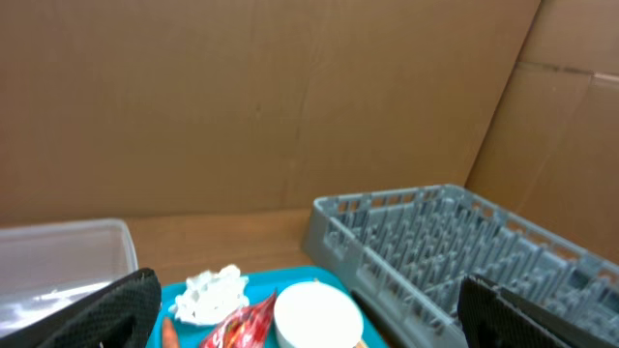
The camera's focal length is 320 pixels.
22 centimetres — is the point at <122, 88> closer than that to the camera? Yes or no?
No.

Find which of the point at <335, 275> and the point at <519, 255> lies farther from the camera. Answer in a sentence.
Ranking the point at <335, 275> and the point at <519, 255> by depth, the farther comes out as the point at <519, 255>.

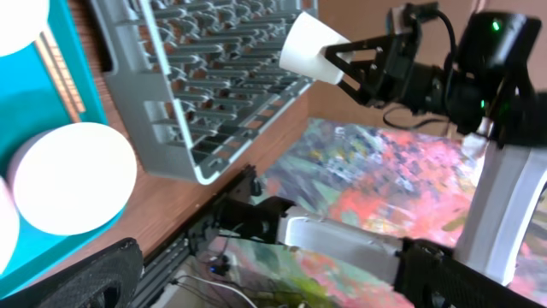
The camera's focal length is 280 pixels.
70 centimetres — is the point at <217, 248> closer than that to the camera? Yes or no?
No.

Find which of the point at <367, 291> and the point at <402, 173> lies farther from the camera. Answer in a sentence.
Ranking the point at <367, 291> and the point at <402, 173> by depth, the farther comes out as the point at <367, 291>.

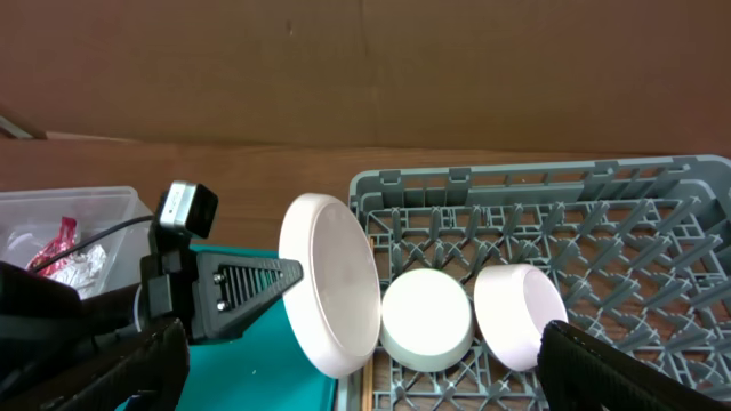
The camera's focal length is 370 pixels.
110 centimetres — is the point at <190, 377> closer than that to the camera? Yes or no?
Yes.

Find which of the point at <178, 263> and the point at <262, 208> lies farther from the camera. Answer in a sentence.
Ranking the point at <178, 263> and the point at <262, 208> by depth, the farther comes out as the point at <262, 208>.

